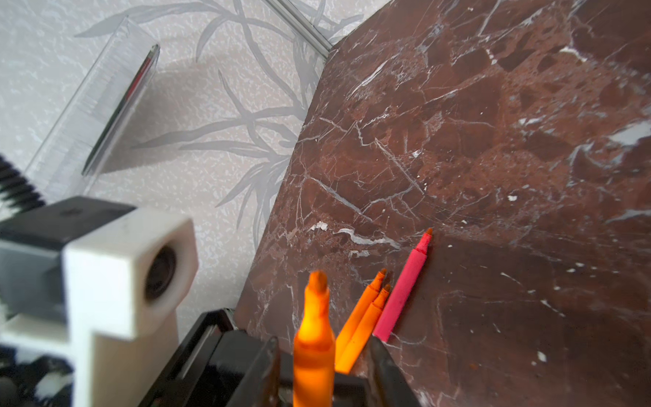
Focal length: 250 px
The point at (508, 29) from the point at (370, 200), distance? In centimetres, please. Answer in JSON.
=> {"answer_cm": 23.9}
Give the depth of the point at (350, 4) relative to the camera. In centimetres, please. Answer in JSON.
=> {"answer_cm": 60.3}
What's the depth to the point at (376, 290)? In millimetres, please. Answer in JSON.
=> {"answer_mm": 280}
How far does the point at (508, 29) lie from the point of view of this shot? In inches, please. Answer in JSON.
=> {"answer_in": 11.2}
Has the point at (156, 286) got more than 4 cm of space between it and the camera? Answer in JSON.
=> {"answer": true}
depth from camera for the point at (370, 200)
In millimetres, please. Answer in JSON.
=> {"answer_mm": 352}
